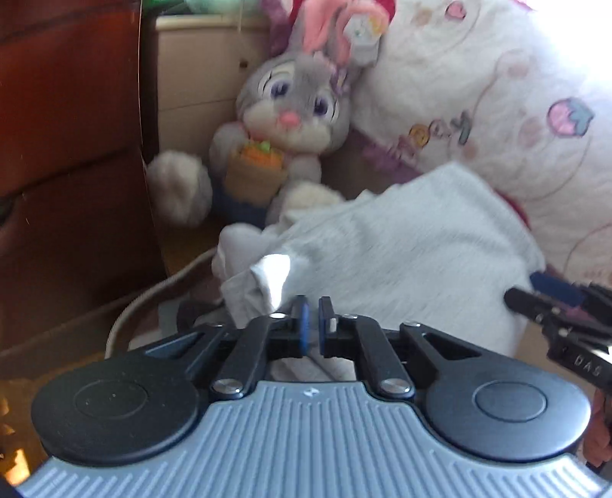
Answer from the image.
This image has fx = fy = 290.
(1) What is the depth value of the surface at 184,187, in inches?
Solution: That's 14.5 inches.
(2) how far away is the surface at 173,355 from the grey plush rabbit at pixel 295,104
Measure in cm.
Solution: I'd say 39.1 centimeters.
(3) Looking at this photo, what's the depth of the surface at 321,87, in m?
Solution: 0.405 meters, roughly.
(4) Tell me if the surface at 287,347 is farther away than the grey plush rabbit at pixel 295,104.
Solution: no
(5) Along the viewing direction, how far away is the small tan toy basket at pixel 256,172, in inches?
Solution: I'd say 15.1 inches.
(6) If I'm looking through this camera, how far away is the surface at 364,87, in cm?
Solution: Around 44.5 centimeters.
